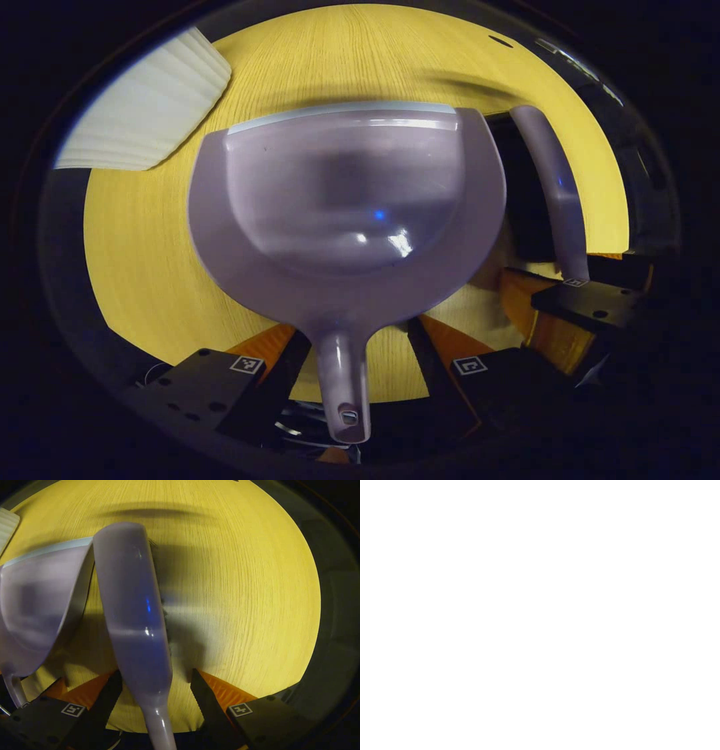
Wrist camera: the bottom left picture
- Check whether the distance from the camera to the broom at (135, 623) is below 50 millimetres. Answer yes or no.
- No.
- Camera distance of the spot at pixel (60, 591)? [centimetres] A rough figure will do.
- 11 centimetres.
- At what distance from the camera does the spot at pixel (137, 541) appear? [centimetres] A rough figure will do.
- 8 centimetres.
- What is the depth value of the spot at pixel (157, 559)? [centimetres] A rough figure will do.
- 13 centimetres.
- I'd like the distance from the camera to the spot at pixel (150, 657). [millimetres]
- 86 millimetres.
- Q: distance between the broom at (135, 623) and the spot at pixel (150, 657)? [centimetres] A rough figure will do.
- 3 centimetres.
